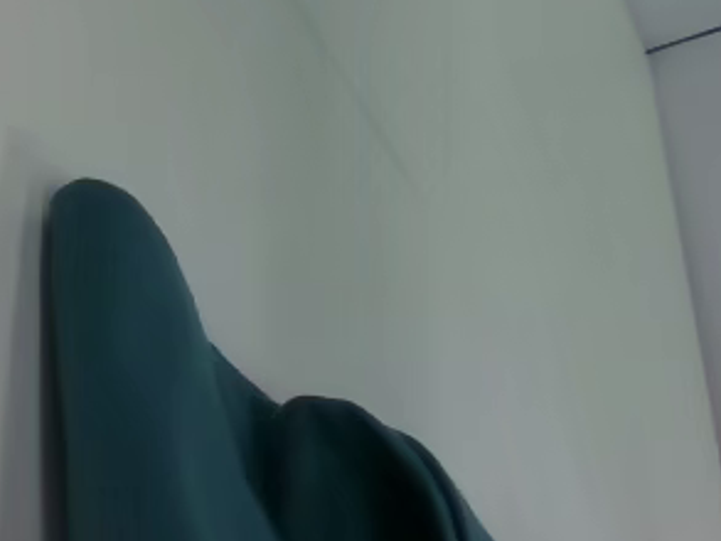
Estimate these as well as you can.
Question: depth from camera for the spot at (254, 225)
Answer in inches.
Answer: 15.0 in.

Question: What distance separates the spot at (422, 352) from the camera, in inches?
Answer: 19.2 in.

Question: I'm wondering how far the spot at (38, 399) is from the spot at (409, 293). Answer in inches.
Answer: 9.3 in.

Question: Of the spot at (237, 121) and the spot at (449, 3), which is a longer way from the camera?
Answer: The spot at (449, 3).

